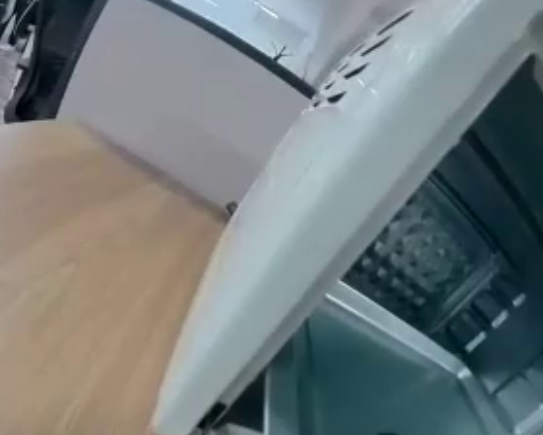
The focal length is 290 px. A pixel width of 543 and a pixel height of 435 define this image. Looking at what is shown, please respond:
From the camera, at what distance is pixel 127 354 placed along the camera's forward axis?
174 mm

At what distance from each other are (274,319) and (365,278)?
308 millimetres

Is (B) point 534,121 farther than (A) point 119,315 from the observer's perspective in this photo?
No

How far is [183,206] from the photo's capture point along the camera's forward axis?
0.430 m

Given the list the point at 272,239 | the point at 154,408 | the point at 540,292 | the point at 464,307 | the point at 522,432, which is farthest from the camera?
the point at 464,307

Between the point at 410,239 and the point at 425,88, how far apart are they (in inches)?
12.60

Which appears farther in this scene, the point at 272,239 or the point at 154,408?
the point at 154,408

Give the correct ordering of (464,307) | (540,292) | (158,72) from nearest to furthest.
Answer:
(540,292), (464,307), (158,72)

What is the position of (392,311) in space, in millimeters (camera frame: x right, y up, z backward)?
(177, -132, -386)

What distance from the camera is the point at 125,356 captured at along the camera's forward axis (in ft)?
0.565

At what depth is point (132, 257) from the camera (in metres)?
0.270

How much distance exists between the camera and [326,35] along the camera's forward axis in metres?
3.604

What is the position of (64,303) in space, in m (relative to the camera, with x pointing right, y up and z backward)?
(-0.148, -0.053, -0.181)

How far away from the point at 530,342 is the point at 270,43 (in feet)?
15.782

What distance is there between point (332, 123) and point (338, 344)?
0.144 m

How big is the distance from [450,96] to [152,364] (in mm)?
214

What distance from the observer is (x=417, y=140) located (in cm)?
7.4

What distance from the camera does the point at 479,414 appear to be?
6.18 inches

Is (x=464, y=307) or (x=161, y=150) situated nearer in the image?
(x=464, y=307)

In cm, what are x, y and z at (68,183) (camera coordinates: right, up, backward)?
(-23.1, 4.8, -31.5)

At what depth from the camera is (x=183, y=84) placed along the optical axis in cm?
47.3

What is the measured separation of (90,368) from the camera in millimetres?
151

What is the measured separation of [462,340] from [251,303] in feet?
1.239
